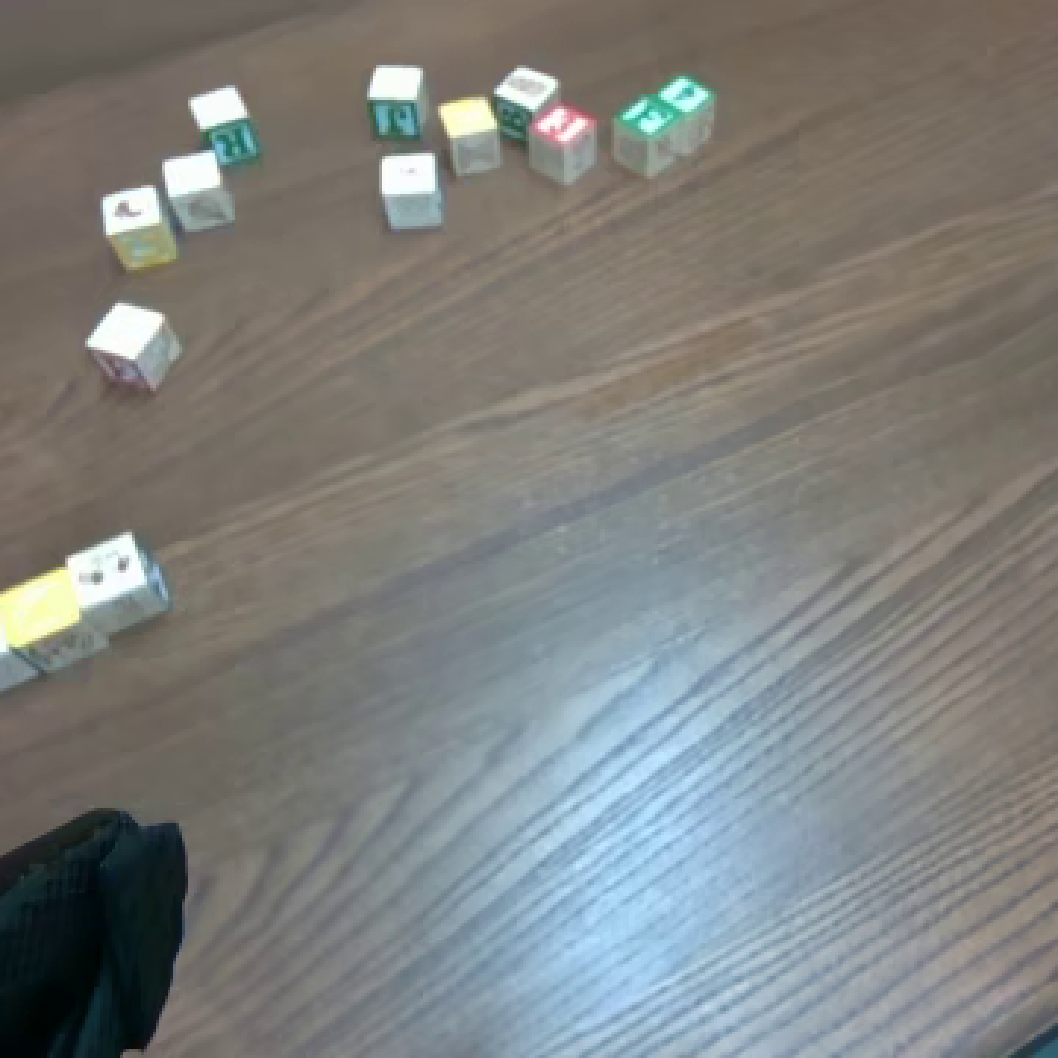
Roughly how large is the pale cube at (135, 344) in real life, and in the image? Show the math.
Physical span ≈ 4.2 cm
Edge pixels: (113, 380), (155, 313)
Apparent span = √((155 − 113)² + (380 − 313)²) = 79 px
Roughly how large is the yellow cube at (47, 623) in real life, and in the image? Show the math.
Physical span ≈ 4.0 cm
Edge pixels: (28, 583), (68, 665)
Apparent span = √((68 − 28)² + (665 − 583)²) = 91 px
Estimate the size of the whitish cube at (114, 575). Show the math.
Physical span ≈ 3.8 cm
Edge pixels: (103, 545), (134, 624)
Apparent span = √((134 − 103)² + (624 − 545)²) = 85 px
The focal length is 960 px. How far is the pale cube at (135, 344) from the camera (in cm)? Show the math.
Depth = focal length × physical span ÷ apparent span = 960 × 4.2 ÷ 79 = 51.0 cm
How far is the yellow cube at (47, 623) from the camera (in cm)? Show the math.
Depth = focal length × physical span ÷ apparent span = 960 × 4.0 ÷ 91 = 42.2 cm
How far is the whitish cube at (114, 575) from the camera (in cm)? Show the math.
Depth = focal length × physical span ÷ apparent span = 960 × 3.8 ÷ 85 = 42.9 cm
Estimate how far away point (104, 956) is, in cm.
8.7
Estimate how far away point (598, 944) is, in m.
0.379
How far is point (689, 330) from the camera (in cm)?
53.0
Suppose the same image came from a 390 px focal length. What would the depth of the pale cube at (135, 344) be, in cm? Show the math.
Depth = focal length × physical span ÷ apparent span = 390 × 4.2 ÷ 79 = 20.7 cm
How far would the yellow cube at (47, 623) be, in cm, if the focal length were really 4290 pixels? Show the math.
Depth = focal length × physical span ÷ apparent span = 4290 × 4.0 ÷ 91 = 188.6 cm
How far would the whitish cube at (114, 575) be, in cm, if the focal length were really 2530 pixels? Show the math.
Depth = focal length × physical span ÷ apparent span = 2530 × 3.8 ÷ 85 = 113.1 cm
